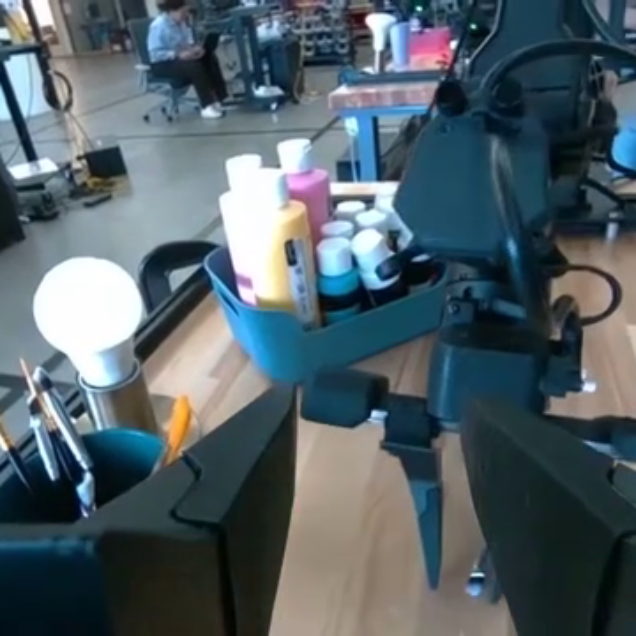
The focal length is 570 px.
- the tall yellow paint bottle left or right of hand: left
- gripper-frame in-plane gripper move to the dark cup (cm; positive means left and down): 10.8, 9.3
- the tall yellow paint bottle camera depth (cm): 41.6
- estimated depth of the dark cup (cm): 26.9
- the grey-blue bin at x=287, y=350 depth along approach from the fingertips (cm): 30.4
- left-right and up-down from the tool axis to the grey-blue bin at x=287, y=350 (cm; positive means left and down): 4.5, 11.3
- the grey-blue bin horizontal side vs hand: left
